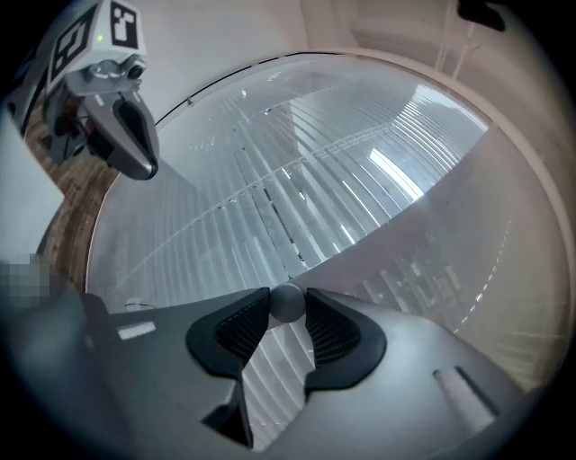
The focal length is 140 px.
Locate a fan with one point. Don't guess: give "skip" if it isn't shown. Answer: skip
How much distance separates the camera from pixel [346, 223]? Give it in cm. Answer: 15.1
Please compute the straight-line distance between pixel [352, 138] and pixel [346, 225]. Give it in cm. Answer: 17.1
